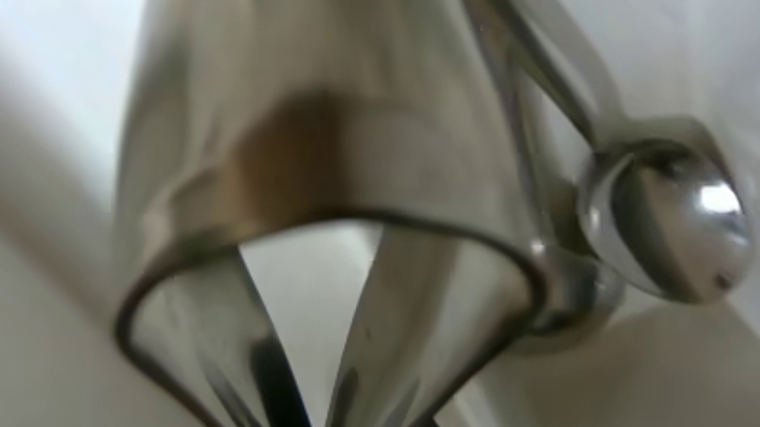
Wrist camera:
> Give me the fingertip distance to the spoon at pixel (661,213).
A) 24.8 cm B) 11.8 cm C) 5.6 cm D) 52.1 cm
B) 11.8 cm
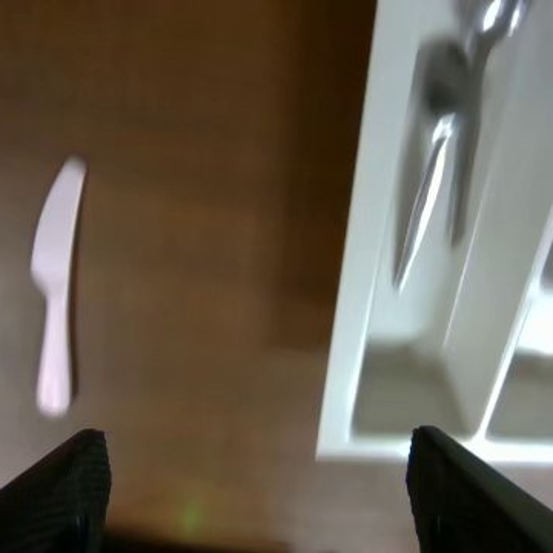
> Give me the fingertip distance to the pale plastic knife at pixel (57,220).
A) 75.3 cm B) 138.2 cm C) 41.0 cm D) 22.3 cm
D) 22.3 cm
